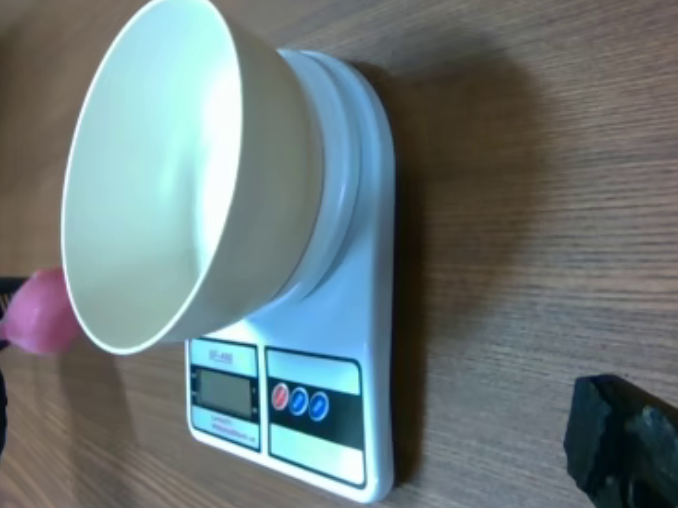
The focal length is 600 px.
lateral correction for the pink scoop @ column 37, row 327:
left
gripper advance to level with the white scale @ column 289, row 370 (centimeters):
15.8
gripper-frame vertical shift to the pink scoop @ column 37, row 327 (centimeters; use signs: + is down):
23.0
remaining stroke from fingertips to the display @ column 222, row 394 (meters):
0.184
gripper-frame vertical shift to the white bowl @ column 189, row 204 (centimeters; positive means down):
8.6
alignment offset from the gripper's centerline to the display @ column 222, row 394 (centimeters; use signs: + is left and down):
(4.3, 17.7)
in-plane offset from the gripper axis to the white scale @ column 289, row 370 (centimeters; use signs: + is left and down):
(0.5, 13.6)
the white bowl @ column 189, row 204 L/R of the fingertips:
left
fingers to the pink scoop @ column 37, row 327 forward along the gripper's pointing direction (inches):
12.2
